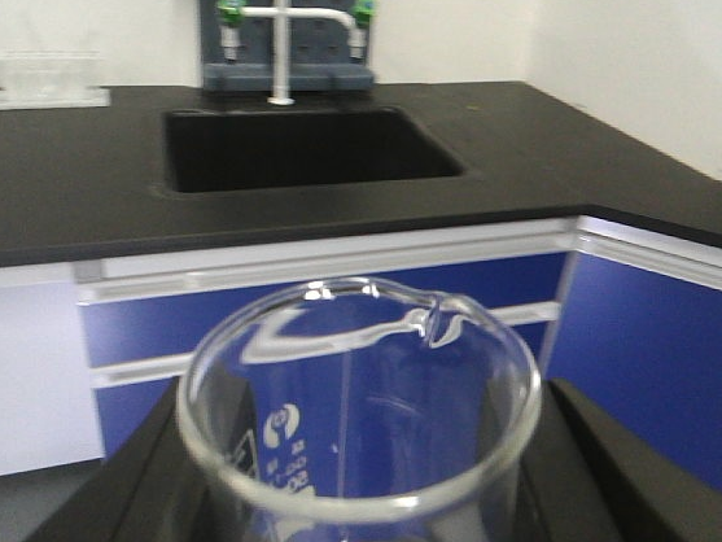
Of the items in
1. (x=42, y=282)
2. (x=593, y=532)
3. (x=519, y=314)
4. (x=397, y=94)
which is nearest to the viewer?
(x=593, y=532)

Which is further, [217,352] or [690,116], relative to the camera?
[690,116]

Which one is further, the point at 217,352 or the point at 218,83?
the point at 218,83

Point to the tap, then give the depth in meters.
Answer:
(284,26), 1.314 meters

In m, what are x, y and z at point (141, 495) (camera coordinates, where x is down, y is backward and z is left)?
(0.030, -0.088, 0.029)

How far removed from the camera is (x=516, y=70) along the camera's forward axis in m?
1.68

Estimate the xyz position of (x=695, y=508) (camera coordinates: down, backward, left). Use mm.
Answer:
(27, -76, -39)

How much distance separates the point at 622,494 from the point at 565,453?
1.4 centimetres

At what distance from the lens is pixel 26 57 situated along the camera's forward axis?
4.043 ft

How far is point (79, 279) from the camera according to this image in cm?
86.4

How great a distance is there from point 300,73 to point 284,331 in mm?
1415

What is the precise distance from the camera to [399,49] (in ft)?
5.11

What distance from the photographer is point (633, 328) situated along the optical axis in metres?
1.06

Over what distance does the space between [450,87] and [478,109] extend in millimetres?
174

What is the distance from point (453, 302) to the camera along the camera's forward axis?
0.402 ft

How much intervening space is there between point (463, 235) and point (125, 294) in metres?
0.51

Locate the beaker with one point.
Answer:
(358,444)

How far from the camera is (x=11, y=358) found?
1.27 meters

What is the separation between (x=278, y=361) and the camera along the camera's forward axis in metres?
0.12
